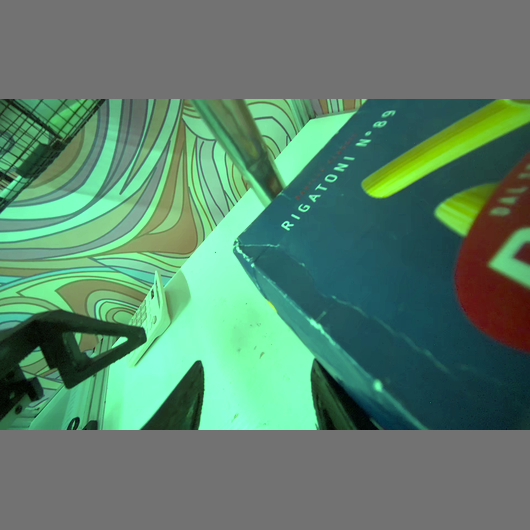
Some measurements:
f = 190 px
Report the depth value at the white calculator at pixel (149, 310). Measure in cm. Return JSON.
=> {"answer_cm": 36.9}
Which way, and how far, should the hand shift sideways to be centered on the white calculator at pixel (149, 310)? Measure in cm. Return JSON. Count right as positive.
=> {"right_cm": -20.4}
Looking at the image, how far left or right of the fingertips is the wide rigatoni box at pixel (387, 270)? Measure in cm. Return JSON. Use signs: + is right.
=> {"right_cm": 4.5}
